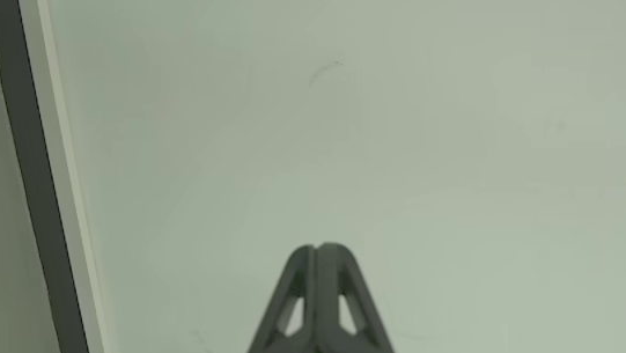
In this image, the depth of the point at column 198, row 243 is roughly 64.1 cm.
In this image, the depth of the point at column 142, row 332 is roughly 70.0 cm.
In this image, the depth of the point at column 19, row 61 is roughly 57.9 cm.
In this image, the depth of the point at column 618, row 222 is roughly 52.7 cm.
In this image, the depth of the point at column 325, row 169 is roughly 57.9 cm.
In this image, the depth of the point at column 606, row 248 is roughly 53.7 cm.
